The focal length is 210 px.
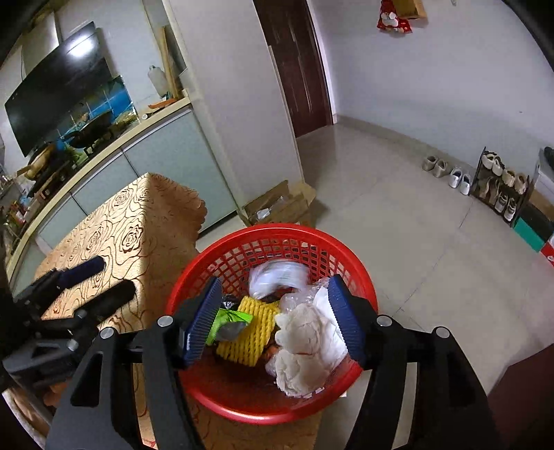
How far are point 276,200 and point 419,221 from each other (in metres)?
0.77

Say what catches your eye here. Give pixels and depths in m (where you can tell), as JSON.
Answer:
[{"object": "red mesh basket", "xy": [277, 230]}, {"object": "yellow foam net", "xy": [250, 332]}, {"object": "green snack packet", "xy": [228, 320], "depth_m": 0.188}, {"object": "blurred silver-white pouch", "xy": [277, 277], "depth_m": 0.251}, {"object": "rose-patterned cloth", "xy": [131, 235], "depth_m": 0.306}]

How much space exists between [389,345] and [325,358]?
13.3 cm

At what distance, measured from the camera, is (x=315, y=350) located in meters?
0.17

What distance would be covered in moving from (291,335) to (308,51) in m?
2.12

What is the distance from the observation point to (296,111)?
1766 millimetres

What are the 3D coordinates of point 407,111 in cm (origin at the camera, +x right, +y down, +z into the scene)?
(103.1, -90.5, 125.0)

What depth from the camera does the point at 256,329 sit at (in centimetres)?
20.4

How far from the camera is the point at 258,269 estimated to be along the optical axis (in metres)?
0.26

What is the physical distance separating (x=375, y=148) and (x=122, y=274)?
1.76 m

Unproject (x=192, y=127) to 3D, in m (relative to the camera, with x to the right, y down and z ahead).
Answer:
(-0.394, -0.471, 0.878)

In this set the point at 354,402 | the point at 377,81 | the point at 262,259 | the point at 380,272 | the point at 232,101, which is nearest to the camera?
the point at 262,259

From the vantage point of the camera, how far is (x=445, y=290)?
667 millimetres

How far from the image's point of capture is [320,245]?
22.1cm

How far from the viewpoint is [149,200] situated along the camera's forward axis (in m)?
0.39

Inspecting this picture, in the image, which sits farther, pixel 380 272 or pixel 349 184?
pixel 349 184

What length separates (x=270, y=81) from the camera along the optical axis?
26.99 inches

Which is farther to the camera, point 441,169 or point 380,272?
point 441,169
